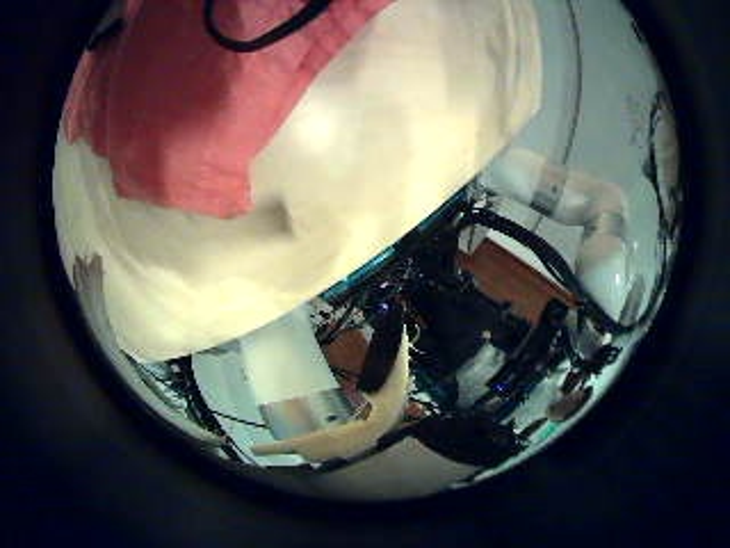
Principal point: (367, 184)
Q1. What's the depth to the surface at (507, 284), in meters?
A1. 0.965 meters

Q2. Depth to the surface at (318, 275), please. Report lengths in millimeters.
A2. 129 millimeters

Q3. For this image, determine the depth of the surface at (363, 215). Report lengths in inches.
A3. 5.0 inches

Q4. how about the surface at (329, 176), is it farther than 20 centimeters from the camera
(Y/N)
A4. N

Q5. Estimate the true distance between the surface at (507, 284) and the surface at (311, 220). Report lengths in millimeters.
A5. 1589 millimeters

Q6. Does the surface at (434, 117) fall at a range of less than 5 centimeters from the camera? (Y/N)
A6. N

